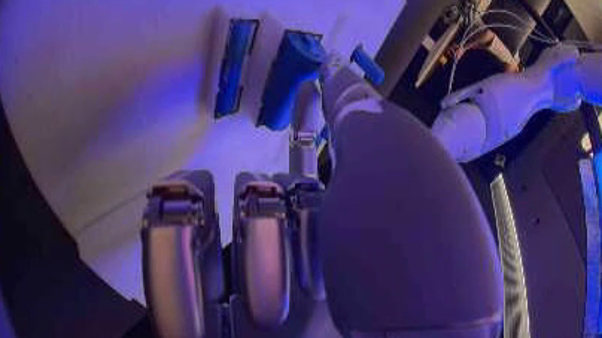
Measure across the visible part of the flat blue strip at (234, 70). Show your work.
Real span ≈ 5.6 cm
Opposite edges: (224, 117), (245, 19)
Span in the image = √((245 − 224)² + (117 − 19)²) = 100 px
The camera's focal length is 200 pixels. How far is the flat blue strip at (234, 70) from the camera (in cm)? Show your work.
Depth = focal length × real span / span in the image = 200 × 5.6 / 100 = 11.2 cm
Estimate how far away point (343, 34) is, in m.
0.197
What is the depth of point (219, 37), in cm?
9.7
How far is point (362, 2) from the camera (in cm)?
18.6
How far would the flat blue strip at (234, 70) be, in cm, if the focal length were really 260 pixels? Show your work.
Depth = focal length × real span / span in the image = 260 × 5.6 / 100 = 14.6 cm
